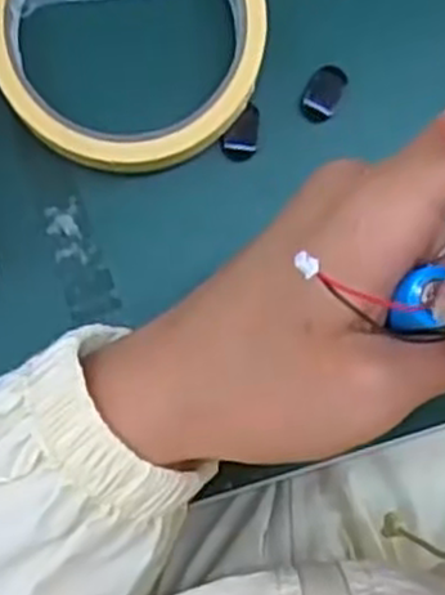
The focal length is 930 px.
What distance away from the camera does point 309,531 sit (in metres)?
0.426

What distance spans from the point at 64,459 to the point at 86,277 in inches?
4.20

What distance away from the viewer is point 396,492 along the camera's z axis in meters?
0.437

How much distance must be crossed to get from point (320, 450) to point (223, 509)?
0.246 meters

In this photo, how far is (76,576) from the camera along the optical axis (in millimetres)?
240

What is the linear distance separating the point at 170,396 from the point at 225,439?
0.71 inches

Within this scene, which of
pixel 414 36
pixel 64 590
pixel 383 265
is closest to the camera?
pixel 383 265

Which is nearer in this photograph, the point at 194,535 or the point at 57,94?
the point at 57,94

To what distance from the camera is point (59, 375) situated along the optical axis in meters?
0.243

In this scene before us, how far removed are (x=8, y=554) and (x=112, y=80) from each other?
18.7cm

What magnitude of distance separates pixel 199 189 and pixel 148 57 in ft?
0.175

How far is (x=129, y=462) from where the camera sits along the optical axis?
23.4 centimetres

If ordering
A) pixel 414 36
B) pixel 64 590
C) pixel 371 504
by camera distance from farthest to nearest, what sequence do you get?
pixel 371 504
pixel 414 36
pixel 64 590

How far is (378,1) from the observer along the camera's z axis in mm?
350

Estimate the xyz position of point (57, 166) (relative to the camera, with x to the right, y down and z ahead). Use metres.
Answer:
(-0.059, -0.046, 0.333)

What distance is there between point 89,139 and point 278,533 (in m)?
0.209

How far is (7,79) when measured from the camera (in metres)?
0.316

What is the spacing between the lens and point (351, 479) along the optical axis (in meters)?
0.440

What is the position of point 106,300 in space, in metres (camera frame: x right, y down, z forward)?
(-0.041, 0.001, 0.330)

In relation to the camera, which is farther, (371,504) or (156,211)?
(371,504)

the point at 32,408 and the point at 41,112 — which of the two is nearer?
the point at 32,408

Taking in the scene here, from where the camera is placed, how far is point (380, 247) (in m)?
0.212

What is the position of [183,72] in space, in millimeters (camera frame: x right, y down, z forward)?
(-15, -82, 351)
